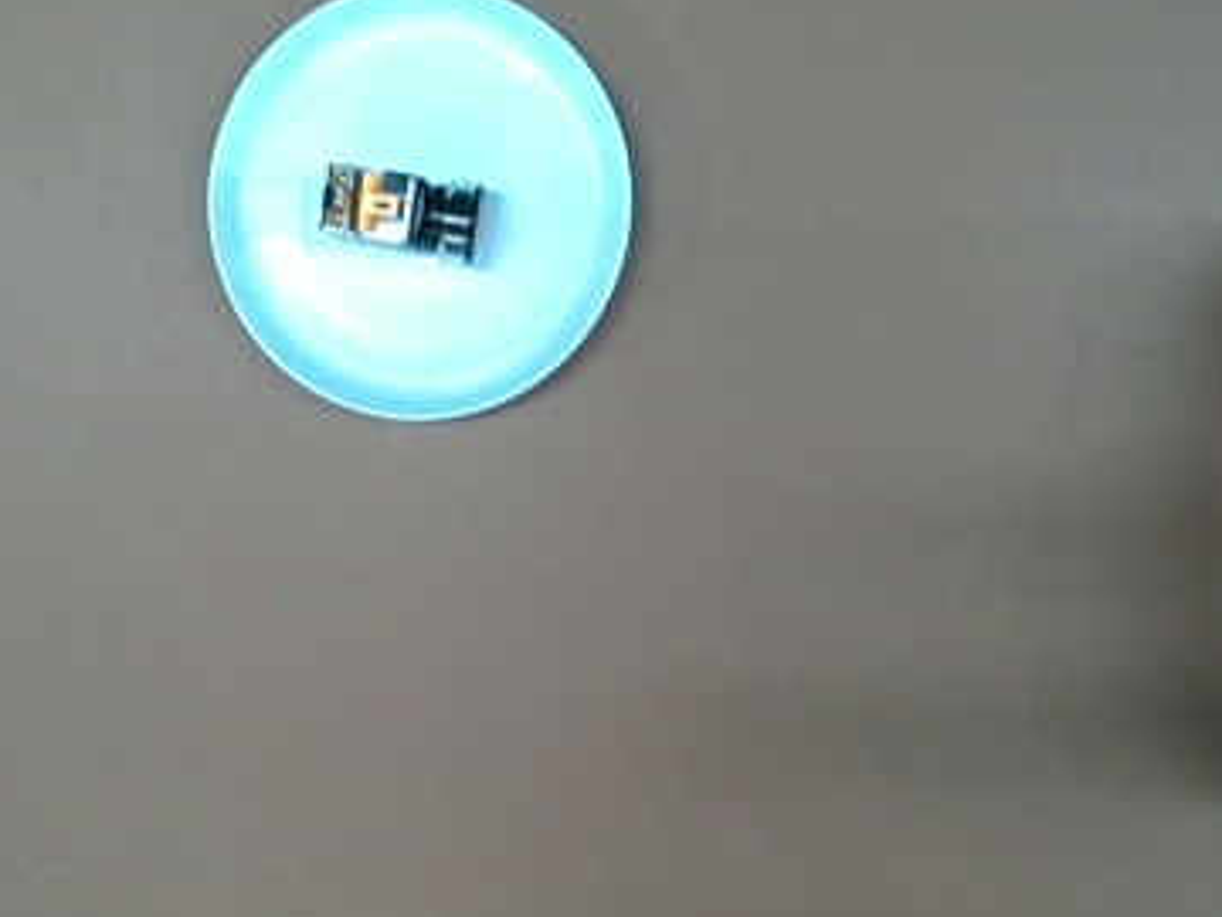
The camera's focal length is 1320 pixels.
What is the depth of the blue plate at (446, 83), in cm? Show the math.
Physical size ≈ 18.4 cm
Edge pixels: (208, 202), (629, 202)
Size in pixels = 629 − 208 = 421 px
Distance = focal length × physical size ÷ size in pixels = 1320 × 18.4 ÷ 421 = 57.7 cm
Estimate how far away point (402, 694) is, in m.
0.62
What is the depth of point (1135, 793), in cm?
59.7
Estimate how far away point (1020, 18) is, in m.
0.55
